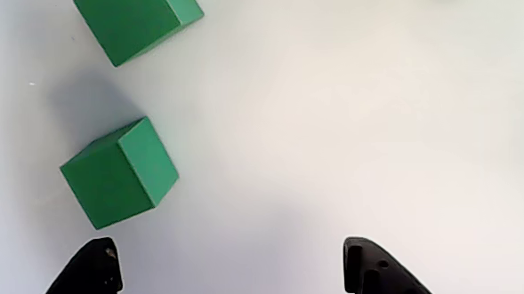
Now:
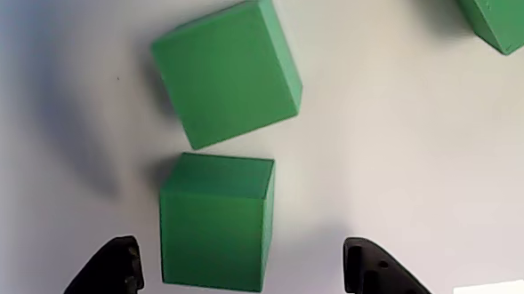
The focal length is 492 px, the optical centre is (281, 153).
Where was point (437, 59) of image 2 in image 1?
out of view
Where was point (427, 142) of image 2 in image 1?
[324, 38]
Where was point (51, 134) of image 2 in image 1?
[57, 96]
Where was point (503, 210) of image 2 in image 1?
[412, 86]
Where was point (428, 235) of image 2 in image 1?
[349, 118]
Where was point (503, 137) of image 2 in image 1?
[390, 22]
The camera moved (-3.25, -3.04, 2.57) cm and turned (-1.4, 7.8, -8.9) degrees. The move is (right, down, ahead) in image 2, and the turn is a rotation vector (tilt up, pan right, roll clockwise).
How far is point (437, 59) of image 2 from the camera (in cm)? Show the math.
Same point in image 1: out of view, so can't triangulate
Depth: about 9.5 cm
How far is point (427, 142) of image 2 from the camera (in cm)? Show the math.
Same point in image 1: (324, 38)
Lens distortion: too large to triangulate
Depth: about 10.2 cm
